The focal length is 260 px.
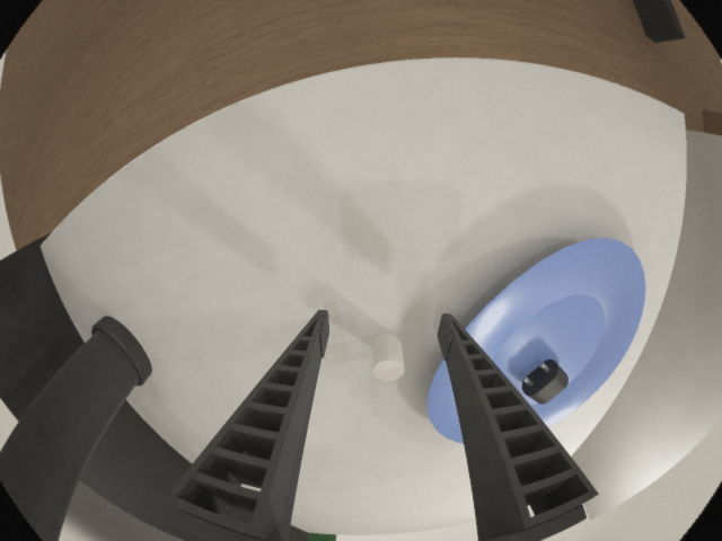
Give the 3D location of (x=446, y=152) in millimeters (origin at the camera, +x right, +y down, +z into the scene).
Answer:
(46, -64, 125)

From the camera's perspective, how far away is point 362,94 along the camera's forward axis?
0.114m

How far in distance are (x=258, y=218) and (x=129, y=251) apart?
0.433ft

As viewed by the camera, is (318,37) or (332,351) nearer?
(332,351)

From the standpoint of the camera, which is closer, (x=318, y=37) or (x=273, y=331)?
(x=273, y=331)

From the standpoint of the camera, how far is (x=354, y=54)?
72.7cm

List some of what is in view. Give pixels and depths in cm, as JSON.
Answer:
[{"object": "plate", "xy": [557, 322], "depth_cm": 16.7}, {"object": "charger", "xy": [545, 382], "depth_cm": 17.0}]

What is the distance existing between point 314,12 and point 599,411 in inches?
55.64

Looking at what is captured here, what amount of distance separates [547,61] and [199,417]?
154.9 centimetres

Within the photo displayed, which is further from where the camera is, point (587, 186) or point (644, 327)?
point (644, 327)

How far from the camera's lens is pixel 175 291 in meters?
0.167

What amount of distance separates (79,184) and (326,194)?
1.998m

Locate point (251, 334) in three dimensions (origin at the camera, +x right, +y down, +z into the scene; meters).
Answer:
(-0.083, 0.048, 0.180)

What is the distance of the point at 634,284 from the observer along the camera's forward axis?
13.9 cm

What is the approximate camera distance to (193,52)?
2.211 ft

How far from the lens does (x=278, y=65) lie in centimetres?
74.1

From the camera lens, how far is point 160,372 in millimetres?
213

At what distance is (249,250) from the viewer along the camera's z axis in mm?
152
